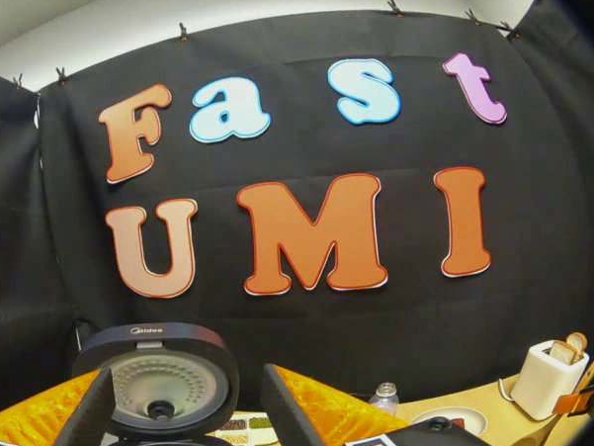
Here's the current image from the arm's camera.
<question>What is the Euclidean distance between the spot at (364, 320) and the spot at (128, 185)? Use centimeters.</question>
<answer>Approximately 84.3 cm</answer>
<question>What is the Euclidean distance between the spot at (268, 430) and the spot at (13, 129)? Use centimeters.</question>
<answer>Approximately 139.3 cm</answer>
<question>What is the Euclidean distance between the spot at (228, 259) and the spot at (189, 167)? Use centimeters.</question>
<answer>Approximately 32.9 cm</answer>
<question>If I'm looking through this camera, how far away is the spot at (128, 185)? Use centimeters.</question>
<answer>Approximately 89.7 cm</answer>
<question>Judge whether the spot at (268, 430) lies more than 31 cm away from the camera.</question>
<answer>Yes</answer>
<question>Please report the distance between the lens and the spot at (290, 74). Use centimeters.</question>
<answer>Approximately 87.8 cm</answer>
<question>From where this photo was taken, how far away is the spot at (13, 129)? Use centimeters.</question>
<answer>Approximately 75.0 cm</answer>
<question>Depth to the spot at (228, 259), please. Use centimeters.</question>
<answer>Approximately 84.0 cm</answer>
